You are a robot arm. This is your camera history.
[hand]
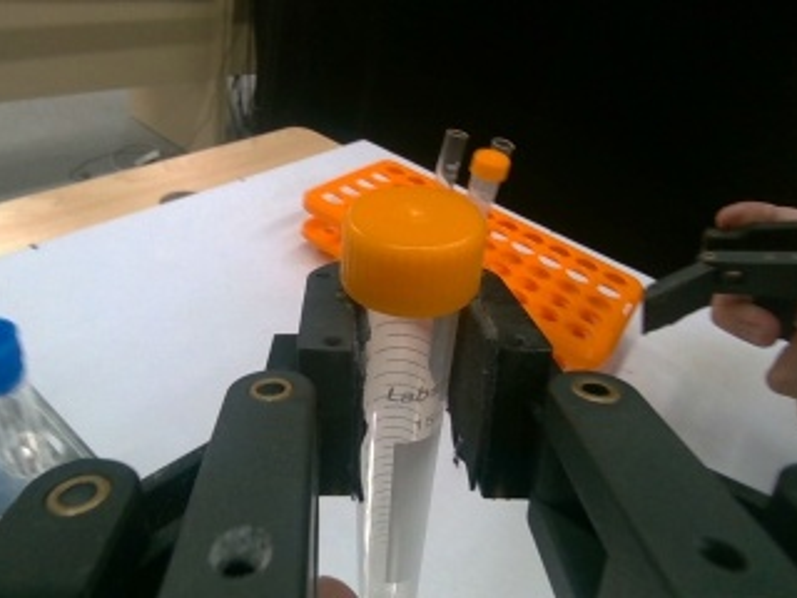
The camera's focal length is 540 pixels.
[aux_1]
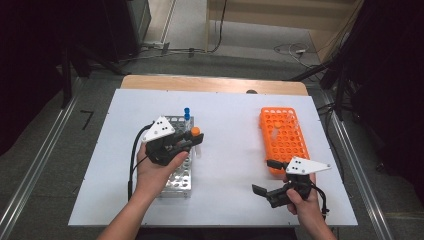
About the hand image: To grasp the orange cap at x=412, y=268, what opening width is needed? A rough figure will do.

1 in

